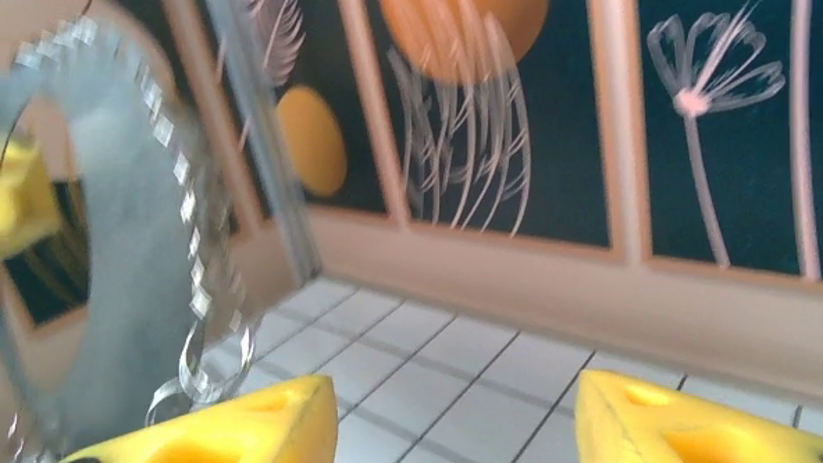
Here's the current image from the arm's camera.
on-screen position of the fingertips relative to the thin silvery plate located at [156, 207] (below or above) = below
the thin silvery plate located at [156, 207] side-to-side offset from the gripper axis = left 82 millimeters
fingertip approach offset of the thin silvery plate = 66 millimeters
